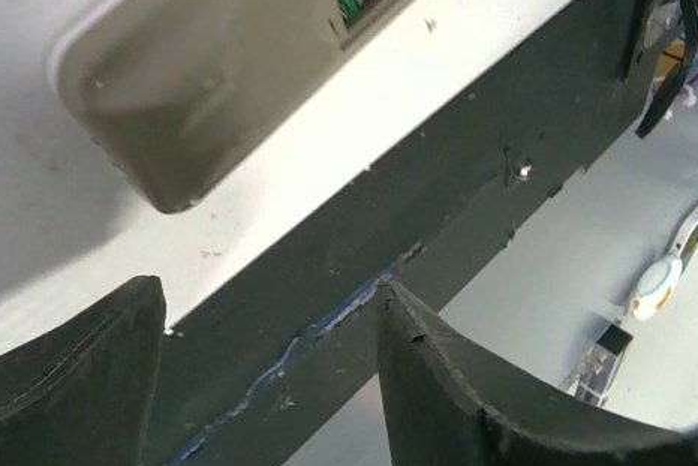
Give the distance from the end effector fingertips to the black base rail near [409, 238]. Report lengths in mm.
Distance is 134 mm.
